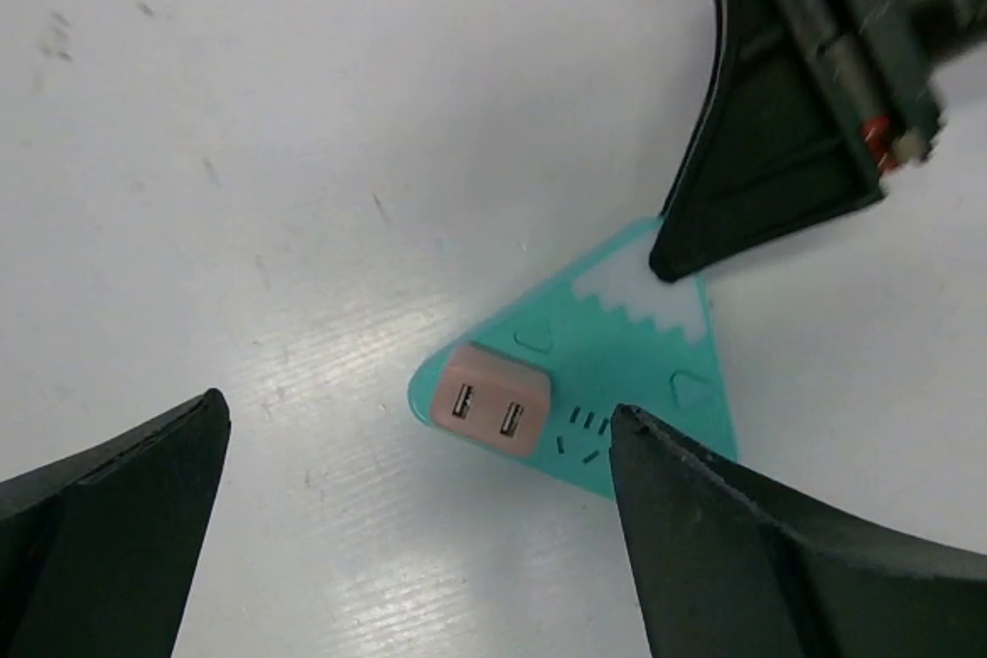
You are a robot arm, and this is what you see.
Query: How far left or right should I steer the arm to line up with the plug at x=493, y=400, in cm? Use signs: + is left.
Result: -2.4
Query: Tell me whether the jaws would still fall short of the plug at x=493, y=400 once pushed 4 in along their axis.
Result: No
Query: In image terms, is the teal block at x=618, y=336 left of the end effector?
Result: No
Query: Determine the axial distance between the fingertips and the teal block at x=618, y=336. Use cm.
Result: 9.1
